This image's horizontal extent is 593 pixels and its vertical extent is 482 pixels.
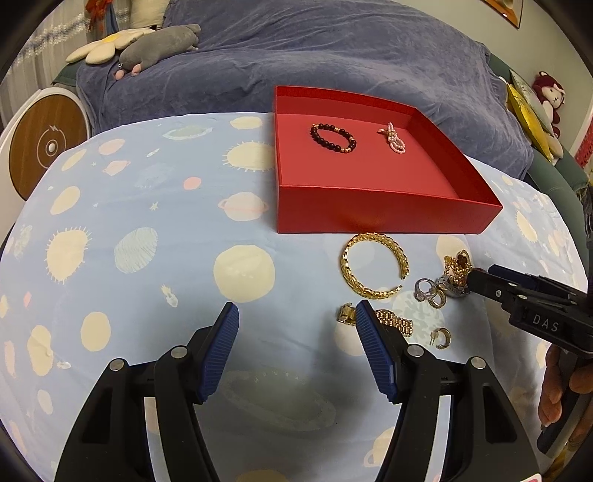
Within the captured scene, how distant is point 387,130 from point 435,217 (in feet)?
0.628

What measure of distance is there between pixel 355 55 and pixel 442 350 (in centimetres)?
114.3

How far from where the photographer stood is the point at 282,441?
10.0 centimetres

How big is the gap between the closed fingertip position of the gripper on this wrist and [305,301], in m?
0.025

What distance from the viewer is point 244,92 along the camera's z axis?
63.4cm

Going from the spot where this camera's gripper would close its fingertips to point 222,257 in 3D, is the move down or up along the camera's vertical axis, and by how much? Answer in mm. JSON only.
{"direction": "up", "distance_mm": 28}

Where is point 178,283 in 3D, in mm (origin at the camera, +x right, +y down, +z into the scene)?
(-87, 25, 151)

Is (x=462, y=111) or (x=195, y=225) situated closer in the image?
(x=195, y=225)

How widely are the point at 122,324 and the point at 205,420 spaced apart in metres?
0.091

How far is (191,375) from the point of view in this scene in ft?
0.215

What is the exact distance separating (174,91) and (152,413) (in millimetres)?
915

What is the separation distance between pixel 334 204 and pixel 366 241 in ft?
0.165

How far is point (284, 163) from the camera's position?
0.236m

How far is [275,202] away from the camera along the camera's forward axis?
0.661ft

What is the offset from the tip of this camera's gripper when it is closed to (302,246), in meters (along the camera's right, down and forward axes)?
(0.004, -0.037, 0.049)

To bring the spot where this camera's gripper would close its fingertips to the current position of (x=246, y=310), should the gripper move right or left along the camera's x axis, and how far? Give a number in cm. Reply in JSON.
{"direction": "left", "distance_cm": 3.4}

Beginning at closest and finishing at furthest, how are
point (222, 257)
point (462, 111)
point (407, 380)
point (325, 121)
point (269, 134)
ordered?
point (407, 380)
point (222, 257)
point (269, 134)
point (325, 121)
point (462, 111)

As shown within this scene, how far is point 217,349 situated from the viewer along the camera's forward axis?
8.4 centimetres

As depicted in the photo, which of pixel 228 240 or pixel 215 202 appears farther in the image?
pixel 215 202

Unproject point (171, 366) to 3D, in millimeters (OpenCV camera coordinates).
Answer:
(-44, 41, 63)

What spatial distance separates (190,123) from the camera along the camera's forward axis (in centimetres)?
28.5

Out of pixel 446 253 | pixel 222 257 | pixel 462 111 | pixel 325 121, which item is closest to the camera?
pixel 222 257

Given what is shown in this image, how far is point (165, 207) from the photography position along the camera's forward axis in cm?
19.0

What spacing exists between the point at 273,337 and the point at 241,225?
9.4 cm

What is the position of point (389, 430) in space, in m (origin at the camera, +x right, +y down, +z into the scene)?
(0.059, 0.117, 0.106)

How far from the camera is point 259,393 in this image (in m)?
0.117

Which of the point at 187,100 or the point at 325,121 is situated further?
the point at 187,100
